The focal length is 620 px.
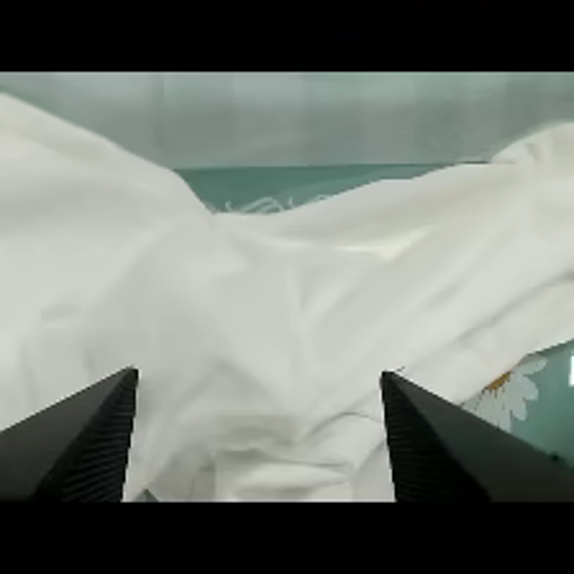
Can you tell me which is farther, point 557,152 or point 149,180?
point 557,152

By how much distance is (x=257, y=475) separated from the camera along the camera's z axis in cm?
30.8

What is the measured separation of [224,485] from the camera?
299 millimetres

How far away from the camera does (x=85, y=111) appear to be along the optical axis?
0.798 feet

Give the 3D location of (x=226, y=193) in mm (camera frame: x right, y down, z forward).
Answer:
(-19, -48, 283)

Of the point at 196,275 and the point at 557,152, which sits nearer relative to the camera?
the point at 196,275

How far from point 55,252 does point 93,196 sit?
2.7 cm

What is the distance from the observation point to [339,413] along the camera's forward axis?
0.33 meters

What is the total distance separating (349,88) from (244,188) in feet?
0.26

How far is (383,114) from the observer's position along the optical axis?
328mm

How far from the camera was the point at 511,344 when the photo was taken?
16.46 inches

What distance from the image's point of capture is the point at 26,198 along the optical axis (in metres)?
0.23

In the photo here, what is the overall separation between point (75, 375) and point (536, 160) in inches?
12.74

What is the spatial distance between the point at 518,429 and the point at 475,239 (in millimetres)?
151

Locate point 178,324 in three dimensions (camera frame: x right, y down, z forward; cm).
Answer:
(-4.0, 1.2, 27.3)

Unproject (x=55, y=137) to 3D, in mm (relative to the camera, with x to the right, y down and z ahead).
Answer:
(-82, -62, 237)

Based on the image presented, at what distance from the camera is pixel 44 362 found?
0.24 metres

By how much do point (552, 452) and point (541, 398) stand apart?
0.05 meters

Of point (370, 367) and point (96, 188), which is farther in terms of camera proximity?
point (370, 367)

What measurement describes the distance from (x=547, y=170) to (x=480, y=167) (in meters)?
0.07

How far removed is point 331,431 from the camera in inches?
13.03
